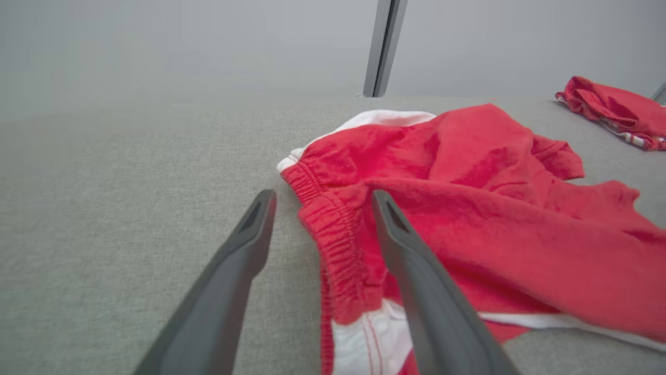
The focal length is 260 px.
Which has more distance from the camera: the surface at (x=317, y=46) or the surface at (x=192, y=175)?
surface at (x=317, y=46)
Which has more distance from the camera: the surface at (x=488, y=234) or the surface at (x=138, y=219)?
surface at (x=138, y=219)
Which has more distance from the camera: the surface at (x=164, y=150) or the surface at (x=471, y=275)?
surface at (x=164, y=150)
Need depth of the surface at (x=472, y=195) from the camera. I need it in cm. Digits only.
13.8
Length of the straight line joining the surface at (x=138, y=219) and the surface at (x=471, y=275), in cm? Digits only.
21.6
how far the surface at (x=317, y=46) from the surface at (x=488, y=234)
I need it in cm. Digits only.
56.8
